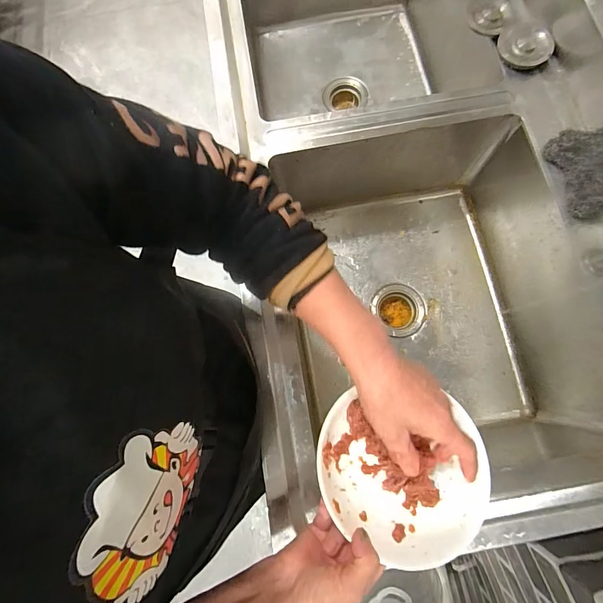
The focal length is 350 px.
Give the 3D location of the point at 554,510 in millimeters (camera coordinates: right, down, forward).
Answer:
(304, 248, 428)

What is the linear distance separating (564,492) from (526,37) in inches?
26.28

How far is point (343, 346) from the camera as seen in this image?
31.0 centimetres

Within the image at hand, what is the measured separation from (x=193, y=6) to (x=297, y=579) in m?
2.005

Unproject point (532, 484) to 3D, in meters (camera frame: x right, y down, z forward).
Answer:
(0.287, 0.225, 0.441)

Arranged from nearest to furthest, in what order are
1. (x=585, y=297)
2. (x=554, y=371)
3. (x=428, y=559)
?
(x=428, y=559), (x=585, y=297), (x=554, y=371)

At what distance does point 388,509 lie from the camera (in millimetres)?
376

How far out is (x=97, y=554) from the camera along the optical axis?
0.548 feet

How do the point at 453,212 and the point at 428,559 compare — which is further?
the point at 453,212

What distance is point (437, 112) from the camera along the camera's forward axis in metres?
0.536

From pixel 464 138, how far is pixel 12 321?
2.108 ft

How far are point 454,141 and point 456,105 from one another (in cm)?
6.1

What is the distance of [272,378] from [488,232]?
0.530m

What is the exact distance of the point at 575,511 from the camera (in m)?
0.427

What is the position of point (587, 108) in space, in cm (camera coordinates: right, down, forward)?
(46.8, -31.6, 54.1)

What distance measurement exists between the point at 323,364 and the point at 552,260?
1.426 ft

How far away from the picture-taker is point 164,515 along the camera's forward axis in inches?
8.04

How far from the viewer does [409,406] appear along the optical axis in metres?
0.305

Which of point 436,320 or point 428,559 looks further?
point 436,320

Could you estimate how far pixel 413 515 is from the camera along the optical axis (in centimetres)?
37.5

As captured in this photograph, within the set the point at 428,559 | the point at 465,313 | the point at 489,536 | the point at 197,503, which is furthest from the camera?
the point at 465,313

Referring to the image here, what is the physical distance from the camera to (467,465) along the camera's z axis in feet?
1.041

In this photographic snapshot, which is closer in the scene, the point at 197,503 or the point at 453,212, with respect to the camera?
the point at 197,503
